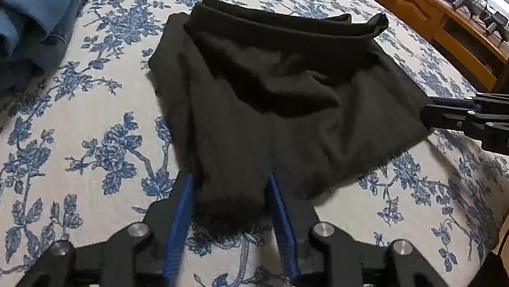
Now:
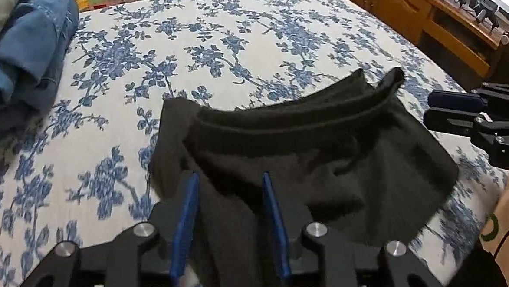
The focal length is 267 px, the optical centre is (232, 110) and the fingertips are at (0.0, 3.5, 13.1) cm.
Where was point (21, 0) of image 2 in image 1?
out of view
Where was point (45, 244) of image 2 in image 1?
[37, 221]
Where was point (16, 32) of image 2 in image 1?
out of view
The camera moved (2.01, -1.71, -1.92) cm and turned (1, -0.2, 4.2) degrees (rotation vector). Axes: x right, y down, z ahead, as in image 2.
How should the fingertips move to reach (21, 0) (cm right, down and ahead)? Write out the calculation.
In image 1: out of view, so can't triangulate
Depth by eye: about 15.1 cm
Right of the camera: about -17.0 cm
Down from the camera: about -8.9 cm
From the fingertips = (right, down, depth) - fingertips = (-17.0, -8.9, 15.1) - (0.0, 3.5, 13.1) = (-17.0, -12.4, 2.0) cm
Between the fingers? no
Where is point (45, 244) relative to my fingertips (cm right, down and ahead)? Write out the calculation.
In image 1: (37, 221)
Lens distortion: too large to triangulate
Depth by eye: about 11.8 cm
Right of the camera: about -11.4 cm
Down from the camera: about 8.2 cm
From the fingertips = (right, down, depth) - fingertips = (-11.4, 8.2, 11.8) - (0.0, 3.5, 13.1) = (-11.4, 4.7, -1.3) cm
Between the fingers? no
